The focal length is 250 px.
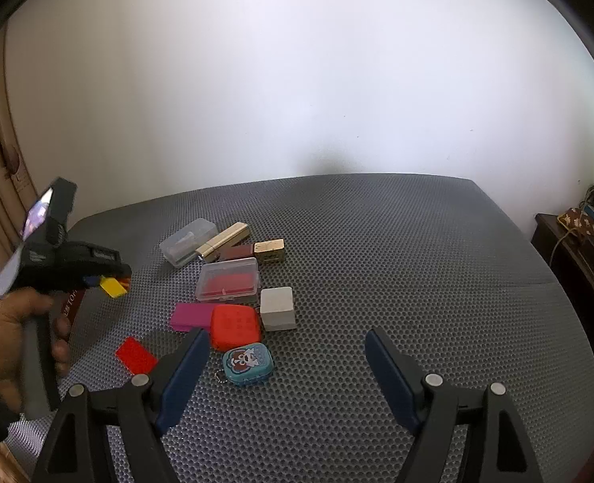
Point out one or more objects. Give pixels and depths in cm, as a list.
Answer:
- grey worktop (370, 246): 32.3 cm
- teal tin (248, 364): 18.2 cm

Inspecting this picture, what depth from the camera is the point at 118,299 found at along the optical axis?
292 millimetres

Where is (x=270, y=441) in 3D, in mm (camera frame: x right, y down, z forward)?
(-20, 157, 146)

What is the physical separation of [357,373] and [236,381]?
0.349 ft

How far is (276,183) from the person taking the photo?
52.4 cm

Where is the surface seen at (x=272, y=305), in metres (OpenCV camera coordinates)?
(-0.023, 0.059, 0.222)

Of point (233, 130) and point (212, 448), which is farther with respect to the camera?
point (233, 130)

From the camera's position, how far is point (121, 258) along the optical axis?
0.382 meters

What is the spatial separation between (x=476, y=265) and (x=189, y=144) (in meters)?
0.611

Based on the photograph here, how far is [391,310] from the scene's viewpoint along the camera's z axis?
0.776 feet

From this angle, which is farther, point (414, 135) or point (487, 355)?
point (414, 135)

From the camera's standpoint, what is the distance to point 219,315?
21.8cm

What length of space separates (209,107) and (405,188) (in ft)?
1.460

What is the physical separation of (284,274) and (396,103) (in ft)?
1.374

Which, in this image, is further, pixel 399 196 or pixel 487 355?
pixel 399 196

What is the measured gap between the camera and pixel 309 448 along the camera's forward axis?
0.139 m

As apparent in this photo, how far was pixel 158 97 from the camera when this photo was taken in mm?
436

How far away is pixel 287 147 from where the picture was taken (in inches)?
20.02
